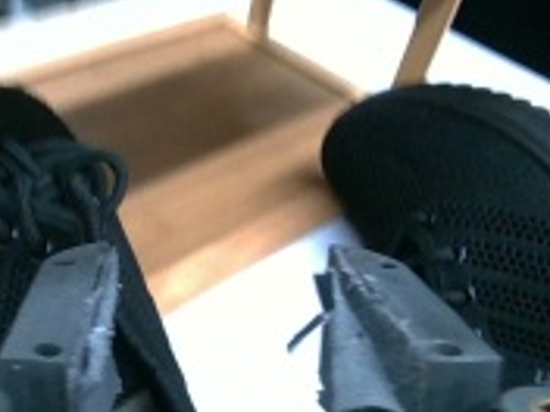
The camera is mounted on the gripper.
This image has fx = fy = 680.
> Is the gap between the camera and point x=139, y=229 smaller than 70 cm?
Yes.
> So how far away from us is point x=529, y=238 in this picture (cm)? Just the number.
29.1
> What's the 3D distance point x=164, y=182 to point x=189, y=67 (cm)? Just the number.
13.6
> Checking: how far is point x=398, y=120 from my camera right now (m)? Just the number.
0.341
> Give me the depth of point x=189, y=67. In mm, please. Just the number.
491
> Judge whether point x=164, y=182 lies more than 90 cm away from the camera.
No.
